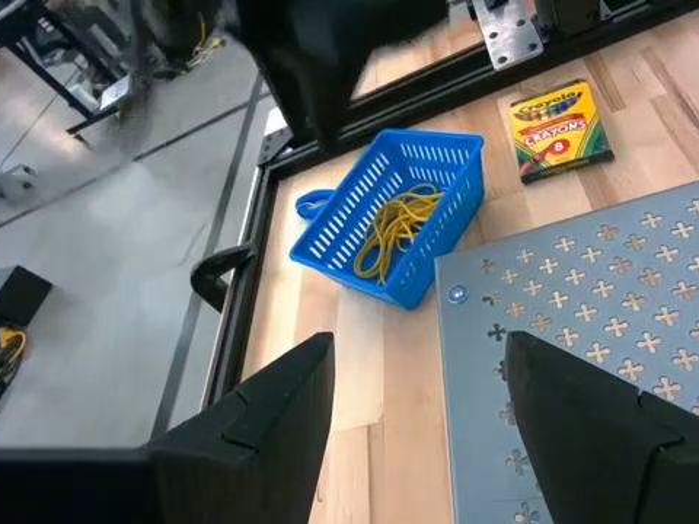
Prompt: How far away does the point at [388, 418] sit from the point where this was shot?
[A] 1.00 m [B] 1.76 m [C] 0.32 m [D] 0.57 m
Response: C

Prompt: How far does the camera sit from the point at [178, 312]?
[A] 9.79 m [B] 4.49 m [C] 21.35 m [D] 2.06 m
Response: D

Prompt: Guess how far the point at [79, 329] is from the lens.
[A] 0.64 m [B] 2.41 m [C] 1.25 m [D] 4.67 m
Response: B

Prompt: What is the distance between the point at [192, 374] and the point at [388, 418], measured point to point?
[A] 3.71 m [B] 2.44 m [C] 1.06 m [D] 1.61 m
Response: D

Prompt: Of the two, the point at [169, 437] and the point at [421, 421], which one is farther back?
[A] the point at [421, 421] [B] the point at [169, 437]
Response: A

Prompt: Determine the distance from the point at [79, 329] to the point at [421, 421].
[A] 3.90 m [B] 6.01 m [C] 2.53 m
Response: C

